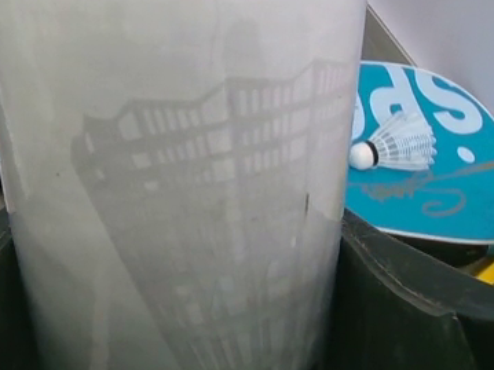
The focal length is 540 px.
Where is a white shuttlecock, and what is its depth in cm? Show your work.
Position in the image: (403, 140)
Opposite edges: (365, 140), (434, 140)
Apparent size = 434 - 365 = 69 px
True size: about 6.5 cm
Distance from the camera = focal length * true size / apparent size = 540 * 6.5 / 69 = 50.9 cm
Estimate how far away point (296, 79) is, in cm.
7.3
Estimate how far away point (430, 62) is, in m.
0.710
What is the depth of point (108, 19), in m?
0.063
